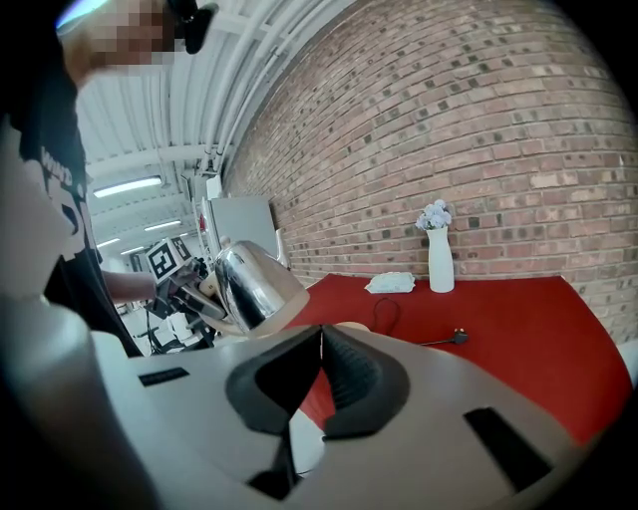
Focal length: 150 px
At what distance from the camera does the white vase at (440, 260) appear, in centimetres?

46.3 centimetres

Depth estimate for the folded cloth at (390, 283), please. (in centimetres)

59.6 centimetres

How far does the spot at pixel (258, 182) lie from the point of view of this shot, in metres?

1.543 metres

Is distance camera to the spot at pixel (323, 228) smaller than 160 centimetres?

yes

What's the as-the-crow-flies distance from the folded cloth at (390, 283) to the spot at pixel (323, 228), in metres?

0.567 metres

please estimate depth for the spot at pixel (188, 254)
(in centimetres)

25.4 centimetres

